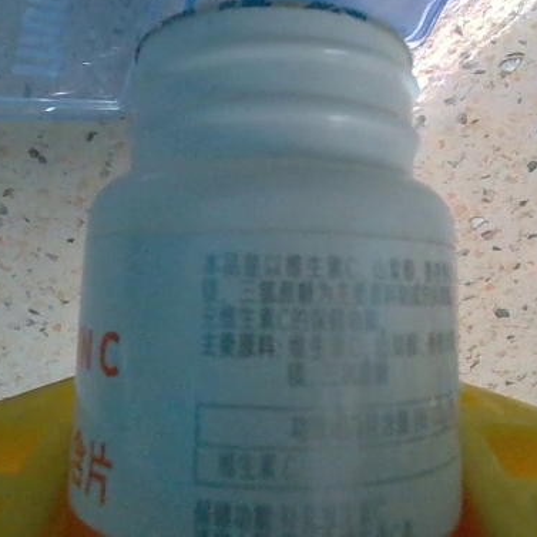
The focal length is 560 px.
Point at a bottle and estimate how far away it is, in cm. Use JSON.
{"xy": [268, 379], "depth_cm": 5.6}
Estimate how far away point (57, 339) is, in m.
0.150
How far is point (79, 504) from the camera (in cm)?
6.2
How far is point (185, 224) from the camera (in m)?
0.059
